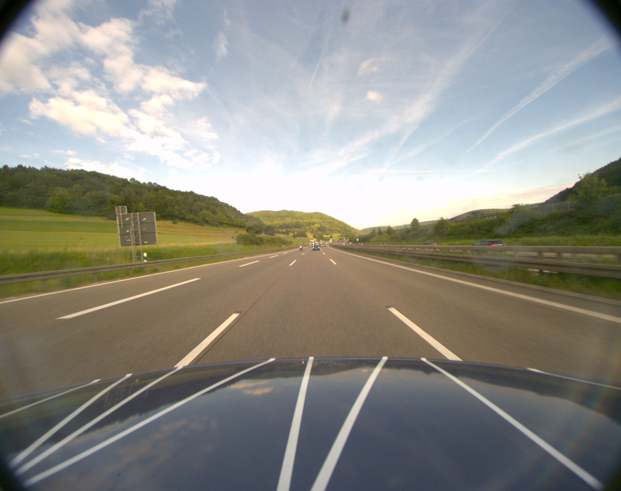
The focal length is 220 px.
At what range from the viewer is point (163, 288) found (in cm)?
920

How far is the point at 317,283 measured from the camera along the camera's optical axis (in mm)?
9198

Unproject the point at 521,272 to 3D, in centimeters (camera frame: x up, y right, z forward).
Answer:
(-100, 837, 868)

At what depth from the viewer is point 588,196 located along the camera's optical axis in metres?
35.7

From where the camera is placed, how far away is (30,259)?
13.0 m

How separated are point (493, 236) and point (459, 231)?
37.2 ft

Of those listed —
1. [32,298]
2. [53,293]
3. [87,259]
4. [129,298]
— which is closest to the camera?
[129,298]

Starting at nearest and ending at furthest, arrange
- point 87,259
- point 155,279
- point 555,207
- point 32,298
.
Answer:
point 32,298, point 155,279, point 87,259, point 555,207

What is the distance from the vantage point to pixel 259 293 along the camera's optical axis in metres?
7.59

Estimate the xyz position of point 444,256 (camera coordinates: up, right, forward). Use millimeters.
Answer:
(-476, 7637, 12558)

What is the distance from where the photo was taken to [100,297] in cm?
774

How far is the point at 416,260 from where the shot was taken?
15266mm

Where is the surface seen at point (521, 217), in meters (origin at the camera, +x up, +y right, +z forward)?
(6.47, 44.09, 45.85)

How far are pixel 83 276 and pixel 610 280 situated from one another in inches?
714

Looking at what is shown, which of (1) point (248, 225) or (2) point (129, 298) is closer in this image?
(2) point (129, 298)

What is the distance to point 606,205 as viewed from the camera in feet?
112

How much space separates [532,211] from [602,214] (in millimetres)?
11400

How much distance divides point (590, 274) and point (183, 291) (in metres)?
12.5

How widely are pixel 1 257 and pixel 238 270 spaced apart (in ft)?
41.6

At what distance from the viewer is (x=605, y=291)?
528 cm

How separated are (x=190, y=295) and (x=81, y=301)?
3.29 m

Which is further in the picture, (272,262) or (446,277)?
(272,262)

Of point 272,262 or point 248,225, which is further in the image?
point 248,225
